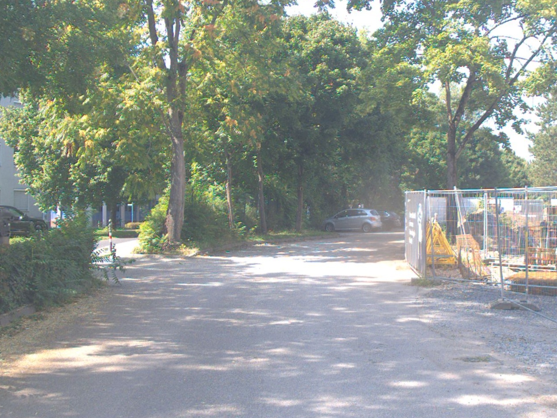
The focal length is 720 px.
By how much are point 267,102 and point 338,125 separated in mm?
8288

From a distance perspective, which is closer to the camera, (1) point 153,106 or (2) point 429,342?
(2) point 429,342

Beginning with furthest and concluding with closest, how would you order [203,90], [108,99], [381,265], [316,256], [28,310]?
1. [203,90]
2. [316,256]
3. [108,99]
4. [381,265]
5. [28,310]

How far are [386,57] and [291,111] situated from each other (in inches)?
327

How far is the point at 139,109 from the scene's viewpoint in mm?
21836

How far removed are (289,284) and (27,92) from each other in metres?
6.60

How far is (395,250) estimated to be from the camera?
2570 cm

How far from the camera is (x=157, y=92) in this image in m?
24.2

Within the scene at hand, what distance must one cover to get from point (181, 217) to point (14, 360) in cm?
1565

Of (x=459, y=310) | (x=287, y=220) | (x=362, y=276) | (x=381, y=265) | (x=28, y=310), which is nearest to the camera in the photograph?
(x=28, y=310)

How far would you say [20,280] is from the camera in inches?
394

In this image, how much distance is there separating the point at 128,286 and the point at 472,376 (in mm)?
8888

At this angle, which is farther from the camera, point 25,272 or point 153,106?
point 153,106

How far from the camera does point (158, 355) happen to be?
7.86m

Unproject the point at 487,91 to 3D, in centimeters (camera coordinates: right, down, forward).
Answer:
(715, -384, 2427)

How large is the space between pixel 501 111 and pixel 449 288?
1370 cm

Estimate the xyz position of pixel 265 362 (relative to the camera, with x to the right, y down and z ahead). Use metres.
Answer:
(-0.14, 1.56, 7.65)

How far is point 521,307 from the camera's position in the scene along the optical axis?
469 inches

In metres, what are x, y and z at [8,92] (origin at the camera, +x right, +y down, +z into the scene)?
(-4.14, -1.70, 11.17)

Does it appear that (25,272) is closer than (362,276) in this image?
Yes

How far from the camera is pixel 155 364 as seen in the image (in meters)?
7.40

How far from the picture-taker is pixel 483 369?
294 inches

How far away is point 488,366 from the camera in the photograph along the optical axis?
756cm
